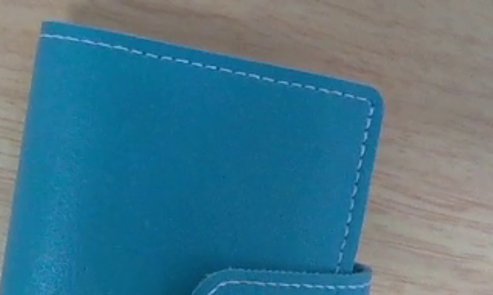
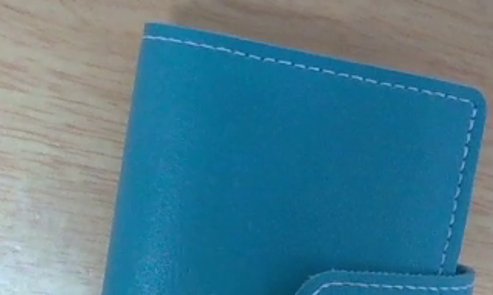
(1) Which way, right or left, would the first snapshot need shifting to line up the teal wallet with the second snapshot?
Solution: right
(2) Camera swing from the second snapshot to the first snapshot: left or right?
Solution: right
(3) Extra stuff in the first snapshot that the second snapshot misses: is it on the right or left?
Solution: right
